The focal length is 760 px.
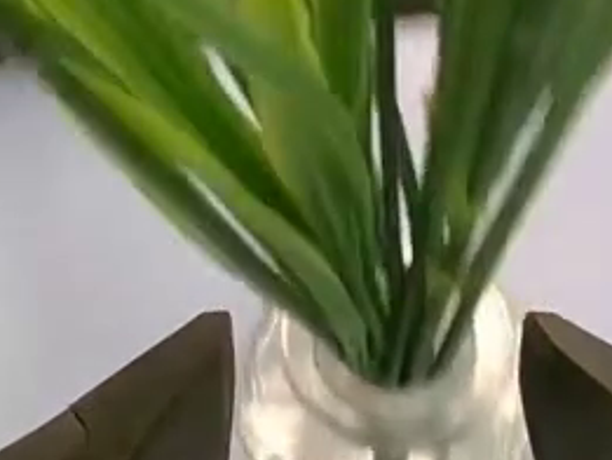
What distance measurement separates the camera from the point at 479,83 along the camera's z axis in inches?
3.33

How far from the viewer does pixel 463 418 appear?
125mm

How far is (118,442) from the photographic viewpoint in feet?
0.220

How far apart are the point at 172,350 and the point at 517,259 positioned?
191 mm

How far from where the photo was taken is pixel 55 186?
0.950 ft

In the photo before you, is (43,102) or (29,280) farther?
(43,102)

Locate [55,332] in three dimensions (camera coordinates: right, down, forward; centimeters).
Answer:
(-8.4, 3.4, 25.4)

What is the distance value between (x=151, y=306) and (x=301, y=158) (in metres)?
0.179

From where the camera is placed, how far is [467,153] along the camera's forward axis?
0.295 feet

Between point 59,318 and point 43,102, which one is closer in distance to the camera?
point 59,318

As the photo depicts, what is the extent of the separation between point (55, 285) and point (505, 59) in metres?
0.216

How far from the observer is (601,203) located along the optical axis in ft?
0.886

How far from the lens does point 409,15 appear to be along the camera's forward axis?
0.328 metres

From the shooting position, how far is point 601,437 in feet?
0.267

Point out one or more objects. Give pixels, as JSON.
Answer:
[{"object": "glass vase", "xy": [385, 458]}]

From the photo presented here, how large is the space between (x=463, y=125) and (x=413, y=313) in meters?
0.031

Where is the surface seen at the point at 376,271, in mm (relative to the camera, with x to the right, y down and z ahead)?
(9, 5, 102)
